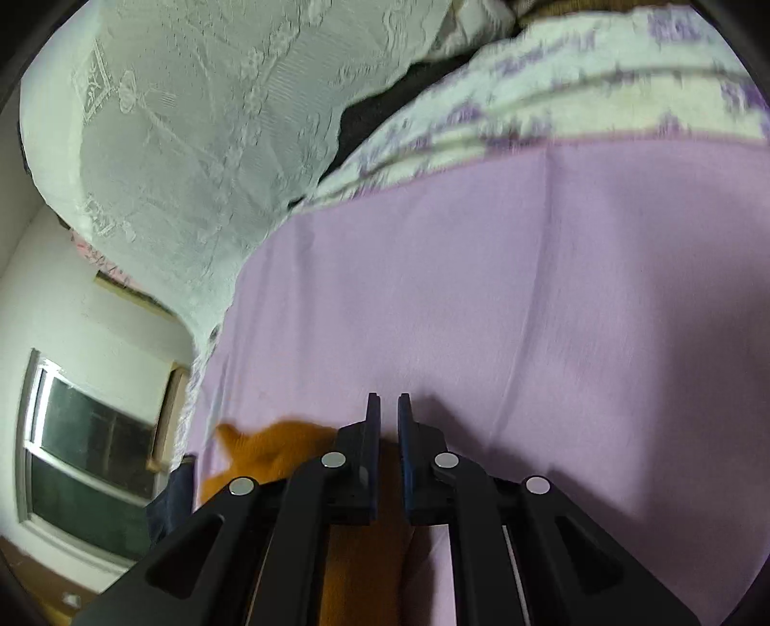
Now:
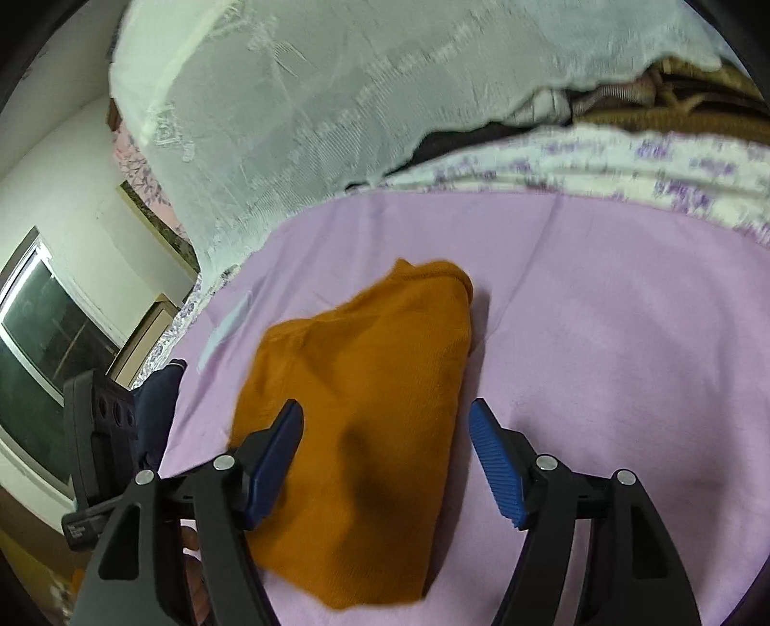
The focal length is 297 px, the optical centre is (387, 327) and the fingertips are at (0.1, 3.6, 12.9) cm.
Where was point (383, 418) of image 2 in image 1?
out of view
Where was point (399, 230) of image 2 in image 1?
[328, 273]
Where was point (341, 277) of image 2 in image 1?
[279, 358]
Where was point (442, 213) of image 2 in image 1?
[373, 230]
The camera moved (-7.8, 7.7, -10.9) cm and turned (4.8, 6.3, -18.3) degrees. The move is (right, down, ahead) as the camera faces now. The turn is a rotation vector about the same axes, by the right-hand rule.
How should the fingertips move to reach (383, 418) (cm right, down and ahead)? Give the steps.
Same point in image 1: out of view, so can't triangulate
Depth by eye ≈ 14.6 cm
Right of the camera = (x - centre x) * depth / focal length = (383 - 387) * 14.6 / 297 = -0.2 cm
Down from the camera = (y - centre y) * depth / focal length = (418 - 327) * 14.6 / 297 = 4.5 cm
From the fingertips = (right, down, depth) - fingertips = (-0.2, 4.5, 14.6) - (0.1, 3.6, 12.9) = (-0.3, 0.9, 1.7) cm
Would the fingertips close on that exact spot? maybe
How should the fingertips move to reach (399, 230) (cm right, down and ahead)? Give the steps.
Same point in image 1: (328, 273)
Lens distortion: small
Without the rotation = (328, 273) rotated by (-4.8, -6.3, 18.3) degrees = (311, 276)
Parallax in x = 311 - 399 = -88 px
Pixels from centre = 311 - 387 = -76 px
Depth = (focal length * move right - pixels from centre * move ahead) / parallax = (297 * (-7.8) - (-76) * (-10.9)) / (-88) = (-2316.6 - 828.4) / (-88) = -3145 / (-88) = 35.7 cm
Right of the camera ≈ 1.5 cm
Down from the camera ≈ -12.1 cm
From the fingertips = (right, down, depth) - fingertips = (1.5, -12.1, 35.7) - (0.1, 3.6, 12.9) = (1.4, -15.7, 22.8) cm
Would the fingertips close on that exact spot? no
